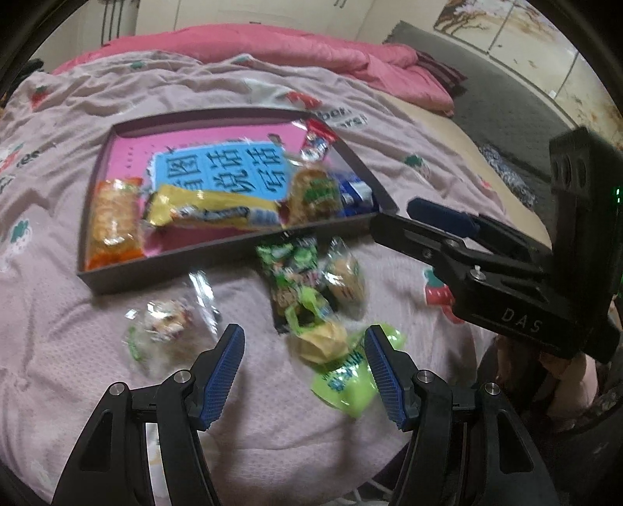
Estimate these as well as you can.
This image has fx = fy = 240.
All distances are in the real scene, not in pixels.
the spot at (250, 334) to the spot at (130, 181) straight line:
6.9in
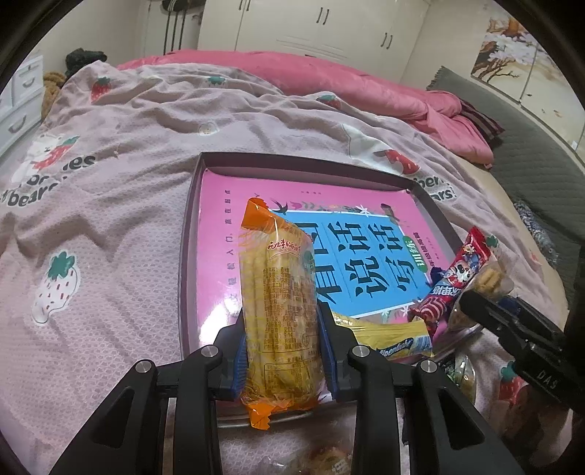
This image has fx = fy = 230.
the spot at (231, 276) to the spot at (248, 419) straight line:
3.9in
